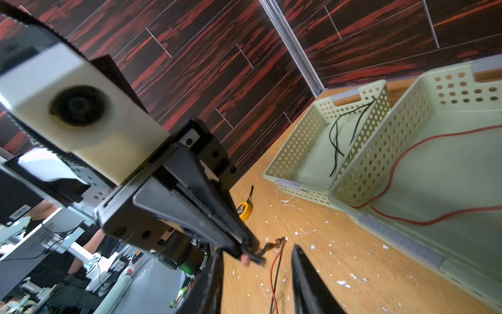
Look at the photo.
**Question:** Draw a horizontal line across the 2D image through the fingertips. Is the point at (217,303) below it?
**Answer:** Yes.

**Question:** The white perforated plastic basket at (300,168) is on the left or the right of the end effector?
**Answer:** Right.

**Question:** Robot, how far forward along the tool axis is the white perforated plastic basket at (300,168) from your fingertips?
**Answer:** About 376 mm.

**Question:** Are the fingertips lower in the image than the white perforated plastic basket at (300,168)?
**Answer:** Yes.

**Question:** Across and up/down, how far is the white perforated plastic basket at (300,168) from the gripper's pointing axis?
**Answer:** Right by 134 mm / down by 175 mm.

